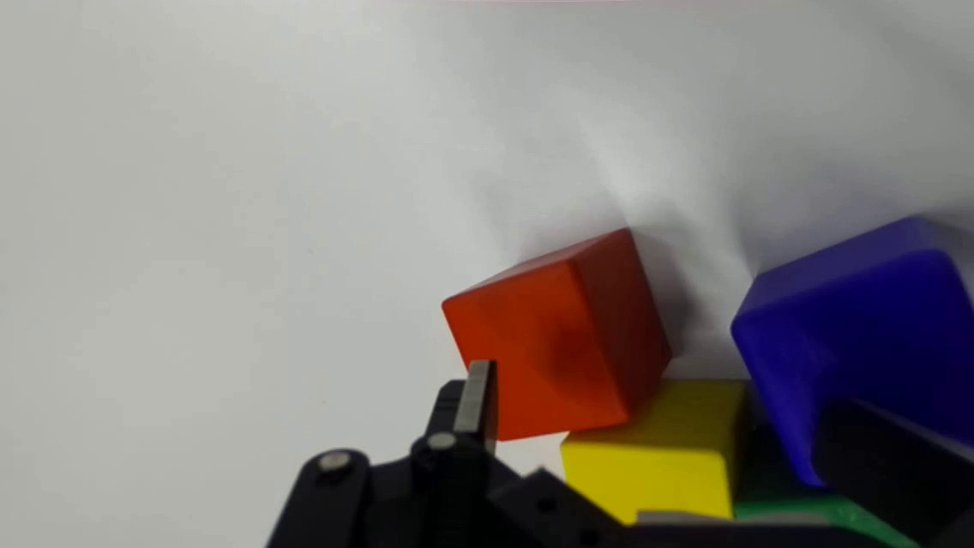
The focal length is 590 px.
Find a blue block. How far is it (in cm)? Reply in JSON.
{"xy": [855, 324], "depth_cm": 13.6}
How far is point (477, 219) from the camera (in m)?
0.23
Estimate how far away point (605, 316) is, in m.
0.17
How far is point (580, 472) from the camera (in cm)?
18.1
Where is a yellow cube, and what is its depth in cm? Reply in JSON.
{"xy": [653, 464], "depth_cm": 16.9}
